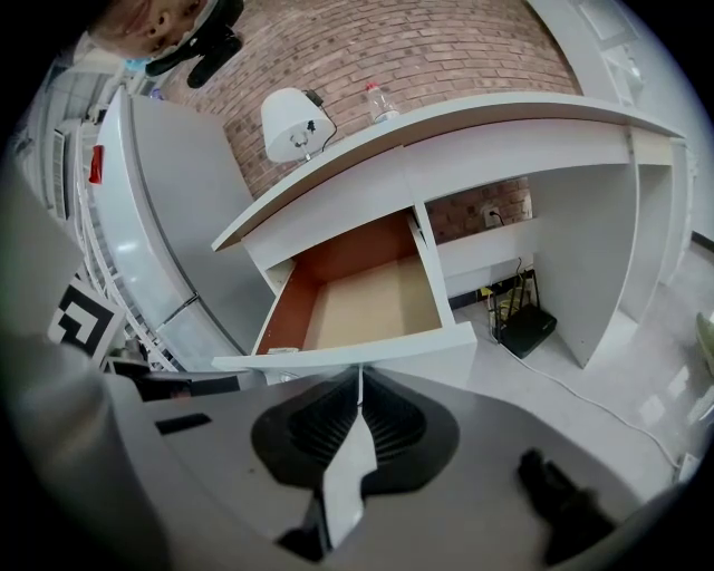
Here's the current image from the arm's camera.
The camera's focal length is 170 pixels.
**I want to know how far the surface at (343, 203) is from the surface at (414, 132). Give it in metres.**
around 0.13 metres

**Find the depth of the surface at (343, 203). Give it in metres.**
around 0.22 metres

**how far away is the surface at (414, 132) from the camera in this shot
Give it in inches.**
around 5 inches

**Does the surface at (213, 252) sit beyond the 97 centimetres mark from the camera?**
no

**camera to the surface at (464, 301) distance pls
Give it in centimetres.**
around 84 centimetres

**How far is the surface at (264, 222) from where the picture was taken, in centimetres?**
around 26 centimetres

